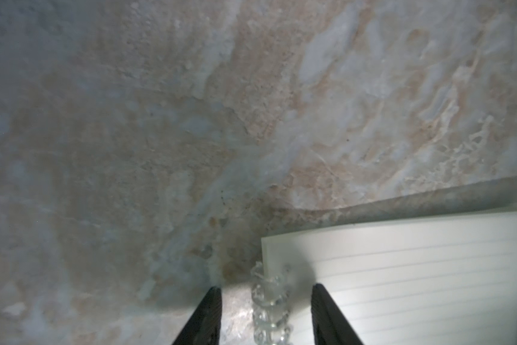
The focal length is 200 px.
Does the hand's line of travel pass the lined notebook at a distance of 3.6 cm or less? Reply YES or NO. NO
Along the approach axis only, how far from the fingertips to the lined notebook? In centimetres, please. 0.9 cm
